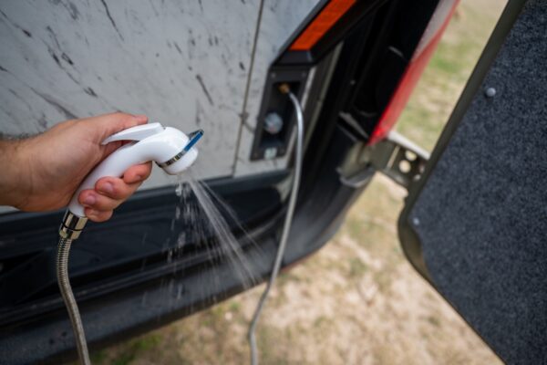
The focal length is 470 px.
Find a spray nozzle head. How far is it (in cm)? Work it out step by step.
Location: (183, 155)
Opposite edges: (168, 172), (202, 130)
Size in the image = √((202 − 168)² + (172 − 130)²) = 54 px
Actual size ≈ 5.9 cm
Depth = focal length × actual size ÷ size in the image = 470 × 5.9 ÷ 54 = 51.4 cm
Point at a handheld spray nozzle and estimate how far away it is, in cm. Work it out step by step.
Location: (132, 154)
Opposite edges: (59, 227), (201, 130)
Size in the image = √((201 − 59)² + (227 − 130)²) = 172 px
Actual size ≈ 18.6 cm
Depth = focal length × actual size ÷ size in the image = 470 × 18.6 ÷ 172 = 50.8 cm
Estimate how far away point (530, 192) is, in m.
0.591
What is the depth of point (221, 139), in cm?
74.8
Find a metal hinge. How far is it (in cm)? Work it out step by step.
Location: (387, 161)
Opposite edges: (340, 170), (428, 154)
Size in the image = √((428 − 340)² + (170 − 154)²) = 89 px
Actual size ≈ 16.4 cm
Depth = focal length × actual size ÷ size in the image = 470 × 16.4 ÷ 89 = 86.6 cm
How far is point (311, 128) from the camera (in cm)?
87.3
